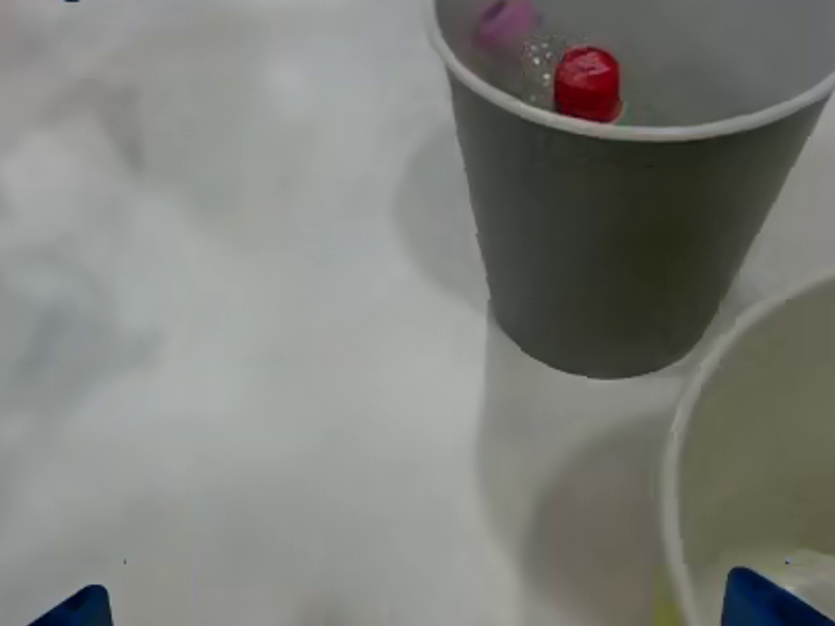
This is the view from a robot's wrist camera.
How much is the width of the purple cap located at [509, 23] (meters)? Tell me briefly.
Something like 0.035 meters.
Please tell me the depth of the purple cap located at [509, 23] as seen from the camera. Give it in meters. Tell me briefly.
Somewhere near 0.439 meters.
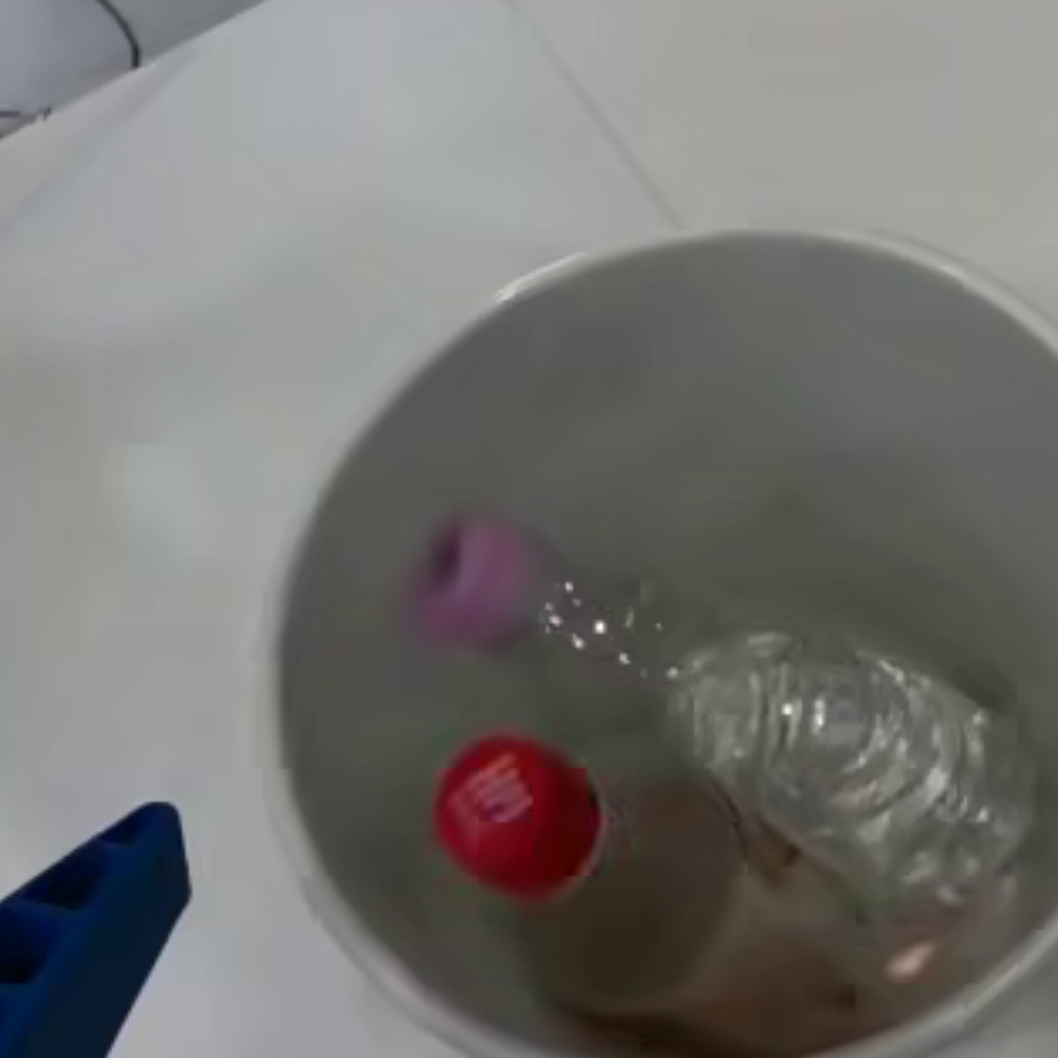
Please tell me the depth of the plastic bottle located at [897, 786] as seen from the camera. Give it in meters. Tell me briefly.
Somewhere near 0.381 meters.
